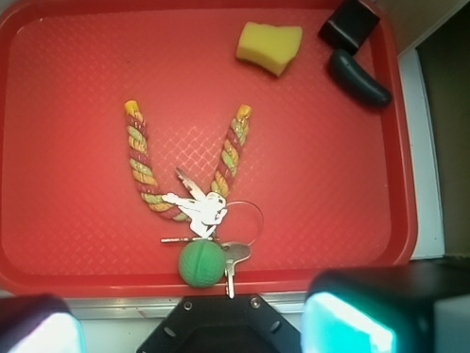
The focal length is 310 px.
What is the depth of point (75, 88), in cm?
28.9
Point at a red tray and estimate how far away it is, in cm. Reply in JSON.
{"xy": [49, 88], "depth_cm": 28.8}
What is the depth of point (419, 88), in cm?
31.1
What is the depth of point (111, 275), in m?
0.28
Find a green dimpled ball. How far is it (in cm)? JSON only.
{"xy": [201, 263], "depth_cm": 24.9}
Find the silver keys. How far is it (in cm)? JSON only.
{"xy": [202, 211], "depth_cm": 27.5}
